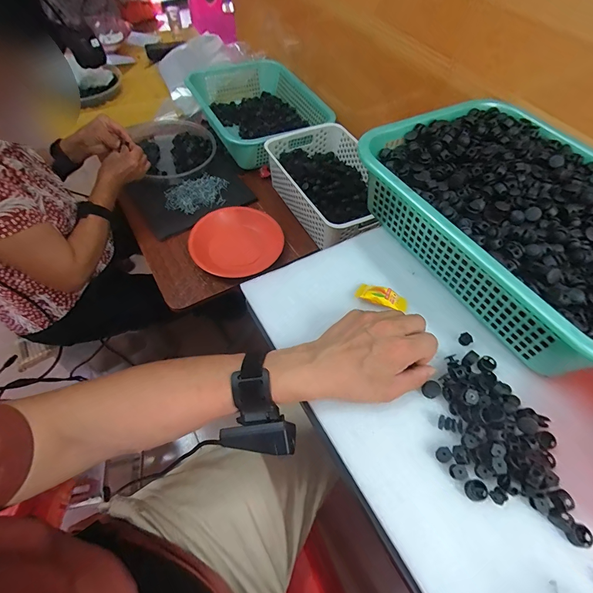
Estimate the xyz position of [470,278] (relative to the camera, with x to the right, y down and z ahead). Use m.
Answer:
(0.193, -0.020, 0.379)

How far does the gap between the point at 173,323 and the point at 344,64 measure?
97.5 centimetres

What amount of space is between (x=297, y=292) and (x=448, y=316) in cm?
18.8

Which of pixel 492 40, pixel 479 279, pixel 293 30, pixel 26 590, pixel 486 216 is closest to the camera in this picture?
pixel 26 590

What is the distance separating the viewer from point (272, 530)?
43.9cm

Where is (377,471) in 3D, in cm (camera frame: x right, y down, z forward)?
(7.5, 16.2, 31.6)

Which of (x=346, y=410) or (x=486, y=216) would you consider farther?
(x=486, y=216)

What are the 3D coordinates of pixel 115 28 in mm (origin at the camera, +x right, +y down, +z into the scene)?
(-703, -1043, 1328)

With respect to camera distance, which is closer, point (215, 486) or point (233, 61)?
point (215, 486)

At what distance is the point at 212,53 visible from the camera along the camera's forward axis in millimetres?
1107

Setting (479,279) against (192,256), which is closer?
(479,279)

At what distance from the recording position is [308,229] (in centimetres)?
74.5

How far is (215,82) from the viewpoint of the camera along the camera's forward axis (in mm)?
1042

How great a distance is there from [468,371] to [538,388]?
0.257 feet

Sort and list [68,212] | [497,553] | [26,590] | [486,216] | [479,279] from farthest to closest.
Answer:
1. [68,212]
2. [486,216]
3. [479,279]
4. [497,553]
5. [26,590]

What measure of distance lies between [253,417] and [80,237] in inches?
22.13

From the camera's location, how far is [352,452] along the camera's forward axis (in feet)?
1.05

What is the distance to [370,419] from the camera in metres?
0.34

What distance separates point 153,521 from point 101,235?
53.7 cm

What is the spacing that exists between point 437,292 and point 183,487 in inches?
16.25

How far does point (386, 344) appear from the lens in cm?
31.9

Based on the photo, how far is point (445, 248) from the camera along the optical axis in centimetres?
38.6

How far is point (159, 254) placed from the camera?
0.73 m
